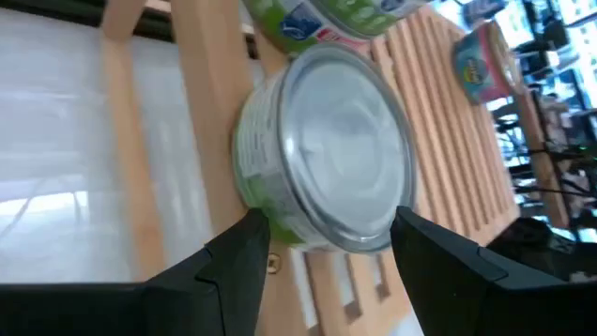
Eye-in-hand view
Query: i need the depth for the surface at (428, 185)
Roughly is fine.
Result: 23 cm
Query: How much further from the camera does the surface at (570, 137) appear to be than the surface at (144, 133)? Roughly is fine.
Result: 178 cm
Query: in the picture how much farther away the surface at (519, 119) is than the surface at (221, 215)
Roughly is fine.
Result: 145 cm
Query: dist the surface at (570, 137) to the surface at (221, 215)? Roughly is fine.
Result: 270 cm
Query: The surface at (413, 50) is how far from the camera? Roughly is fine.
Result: 27 cm
